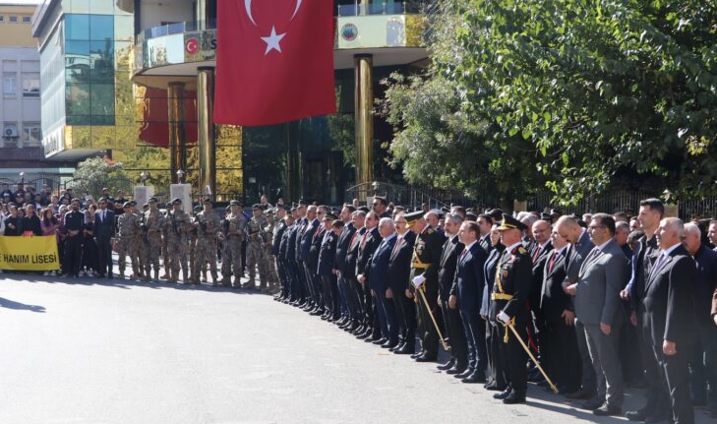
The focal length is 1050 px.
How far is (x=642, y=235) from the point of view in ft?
36.3

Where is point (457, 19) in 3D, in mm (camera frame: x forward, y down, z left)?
(23995, -4357, -2239)

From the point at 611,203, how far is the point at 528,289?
11945mm

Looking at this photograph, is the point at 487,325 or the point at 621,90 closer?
the point at 487,325

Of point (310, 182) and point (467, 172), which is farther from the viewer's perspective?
point (310, 182)

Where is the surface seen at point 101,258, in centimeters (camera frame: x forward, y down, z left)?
(2534, 113, 624)

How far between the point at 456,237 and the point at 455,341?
3.99ft

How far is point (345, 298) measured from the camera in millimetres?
16386

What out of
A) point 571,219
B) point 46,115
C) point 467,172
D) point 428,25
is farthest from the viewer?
point 46,115

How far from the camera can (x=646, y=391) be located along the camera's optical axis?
9.82m

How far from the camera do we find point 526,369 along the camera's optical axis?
34.9 ft

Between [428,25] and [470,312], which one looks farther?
[428,25]

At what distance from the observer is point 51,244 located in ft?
84.4

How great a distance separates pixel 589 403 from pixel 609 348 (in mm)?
683

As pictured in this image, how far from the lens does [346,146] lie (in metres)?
45.3

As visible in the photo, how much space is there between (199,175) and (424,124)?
25.9 meters

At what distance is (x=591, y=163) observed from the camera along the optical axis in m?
14.7

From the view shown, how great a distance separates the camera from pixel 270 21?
35.3 metres

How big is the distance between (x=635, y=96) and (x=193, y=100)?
120ft

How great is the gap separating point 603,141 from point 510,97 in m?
1.47

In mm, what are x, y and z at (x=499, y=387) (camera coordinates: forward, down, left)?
(10923, 1800, -1442)

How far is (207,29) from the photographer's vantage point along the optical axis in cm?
4026

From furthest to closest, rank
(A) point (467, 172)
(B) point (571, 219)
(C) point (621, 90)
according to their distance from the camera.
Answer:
(A) point (467, 172) > (C) point (621, 90) > (B) point (571, 219)
